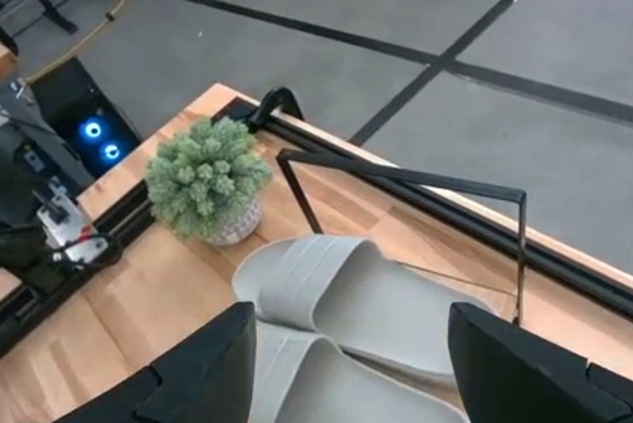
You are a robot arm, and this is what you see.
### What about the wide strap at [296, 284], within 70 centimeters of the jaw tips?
yes

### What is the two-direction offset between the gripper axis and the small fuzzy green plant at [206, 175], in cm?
13.2 to the left, then 6.5 down

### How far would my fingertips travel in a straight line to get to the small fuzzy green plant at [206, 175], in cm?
44.7

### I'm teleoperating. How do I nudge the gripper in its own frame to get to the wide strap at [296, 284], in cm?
3.0 to the left, then 12.7 down, then 28.1 forward

